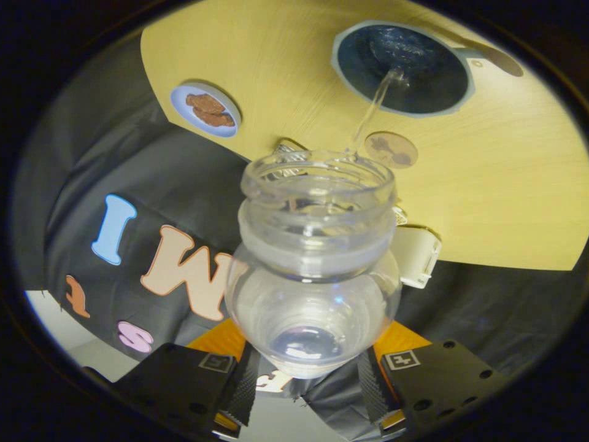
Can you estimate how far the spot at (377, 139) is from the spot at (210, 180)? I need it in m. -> 0.596 m
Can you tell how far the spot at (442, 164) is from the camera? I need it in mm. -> 230 mm
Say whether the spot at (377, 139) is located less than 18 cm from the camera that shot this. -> No
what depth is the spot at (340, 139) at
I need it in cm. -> 31.2 cm
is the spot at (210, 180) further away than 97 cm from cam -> No
